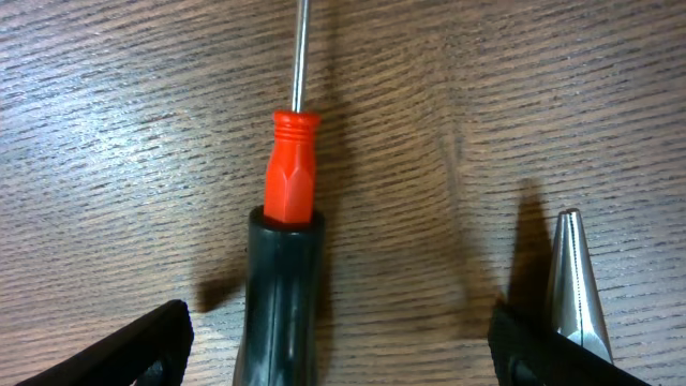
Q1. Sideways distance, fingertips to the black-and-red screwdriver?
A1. Best guess: 15 mm left.

